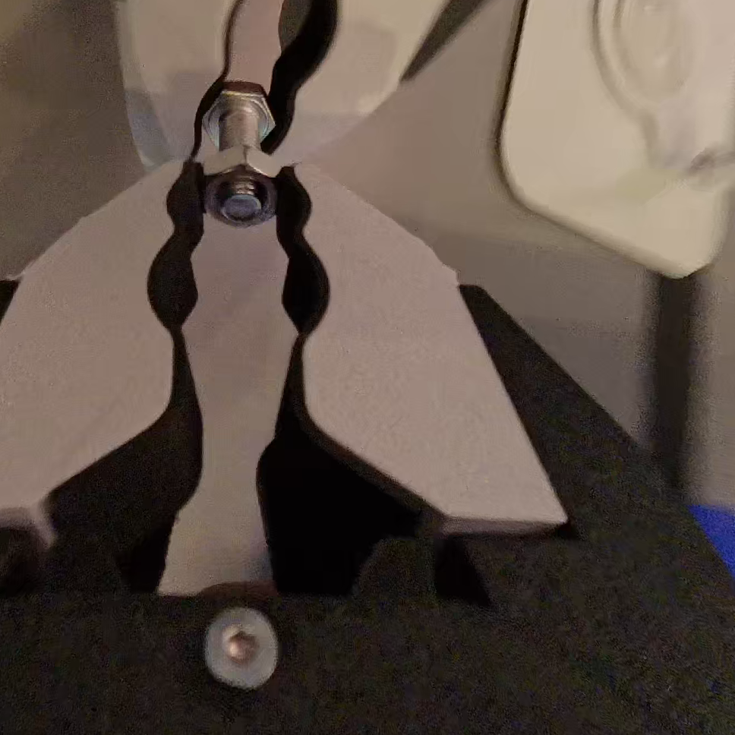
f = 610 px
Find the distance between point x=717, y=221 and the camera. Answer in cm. 38.7 cm
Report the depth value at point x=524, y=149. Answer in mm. 296 mm
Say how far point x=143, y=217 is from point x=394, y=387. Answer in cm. 5.2 cm
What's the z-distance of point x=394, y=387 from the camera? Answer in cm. 8.1 cm
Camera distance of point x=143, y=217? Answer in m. 0.097 m
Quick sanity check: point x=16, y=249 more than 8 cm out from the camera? yes
